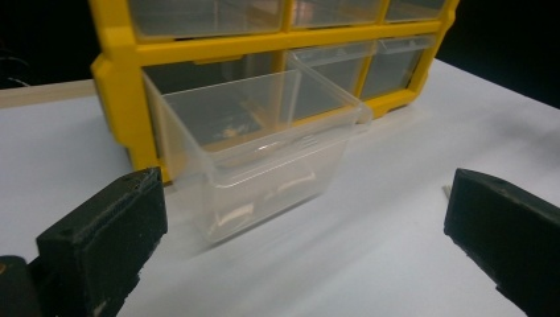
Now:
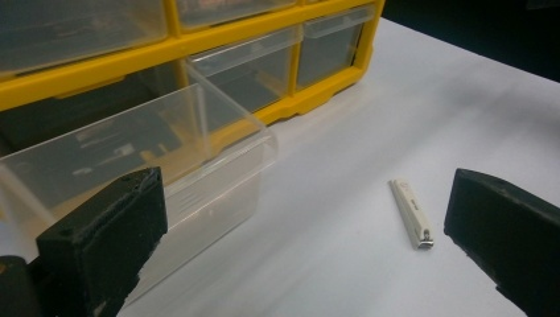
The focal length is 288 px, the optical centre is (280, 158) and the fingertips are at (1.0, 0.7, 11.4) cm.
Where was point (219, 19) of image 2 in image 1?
[318, 24]
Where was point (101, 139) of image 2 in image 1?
[214, 105]
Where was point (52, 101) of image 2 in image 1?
[190, 64]
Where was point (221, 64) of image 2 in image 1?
[313, 60]
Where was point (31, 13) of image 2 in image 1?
out of view
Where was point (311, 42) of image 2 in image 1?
[378, 59]
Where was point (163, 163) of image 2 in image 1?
[241, 140]
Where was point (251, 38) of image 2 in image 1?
[337, 45]
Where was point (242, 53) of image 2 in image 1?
[330, 54]
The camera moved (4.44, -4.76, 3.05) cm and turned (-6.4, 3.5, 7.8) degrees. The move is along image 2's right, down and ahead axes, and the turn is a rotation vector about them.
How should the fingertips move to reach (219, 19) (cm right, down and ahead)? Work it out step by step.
Match in image 1: (318, 24)
Lens distortion: small
Corrected for the turn = (318, 24) rotated by (6.4, -3.5, -7.8) degrees = (280, -20)
Disparity in x = 280 - 219 = 61 px
Pixels from centre = 280 - 280 = 0 px
Depth = (focal length * move right - pixels from centre * move ahead) / disparity = (288 * 4.44 - 0 * 3.05) / 61 = (1278.72 - 0) / 61 = 1278.72 / 61 = 21.0 cm
Right of the camera ~ -4.4 cm
Down from the camera ~ -10.3 cm
From the fingertips = (right, down, depth) - fingertips = (-4.4, -10.3, 21.0) - (1.0, 0.7, 11.4) = (-5.4, -11.0, 9.6) cm
Is that point where the fingertips would close? no
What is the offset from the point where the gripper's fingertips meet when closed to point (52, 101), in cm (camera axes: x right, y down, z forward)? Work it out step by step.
Match in image 1: (190, 64)
Lens distortion: small
Corrected for the turn = (190, 64) rotated by (6.4, -3.5, -7.8) degrees = (151, 40)
Disparity in x = 151 - 52 = 99 px
Pixels from centre = 151 - 280 = -129 px
Depth = (focal length * move right - pixels from centre * move ahead) / disparity = (288 * 4.44 - (-129) * 3.05) / 99 = (1278.72 - (-393.45)) / 99 = 1672.17 / 99 = 16.9 cm
Right of the camera ~ -13.6 cm
Down from the camera ~ -3.4 cm
From the fingertips = (right, down, depth) - fingertips = (-13.6, -3.4, 16.9) - (1.0, 0.7, 11.4) = (-14.6, -4.1, 5.5) cm
Is that point where the fingertips would close? no
